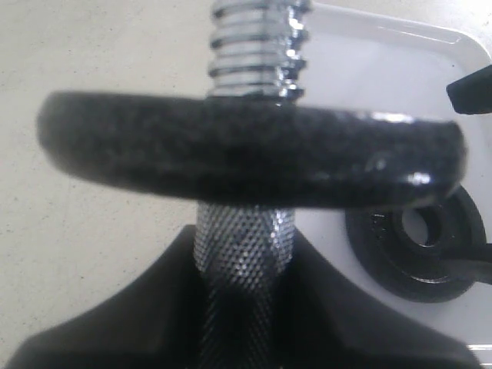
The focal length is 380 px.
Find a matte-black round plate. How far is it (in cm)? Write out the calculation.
Pixel: (409, 268)
Opposite edges: (361, 264), (485, 237)
Size in pixels = sqrt((485 - 361)^2 + (264 - 237)^2) = 127 px
Physical size: about 8.0 cm
Distance from the camera = focal length * physical size / size in pixels = 380 * 8.0 / 127 = 23.9 cm
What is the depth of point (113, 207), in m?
0.227
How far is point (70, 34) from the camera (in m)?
0.271
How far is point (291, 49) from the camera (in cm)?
8.5
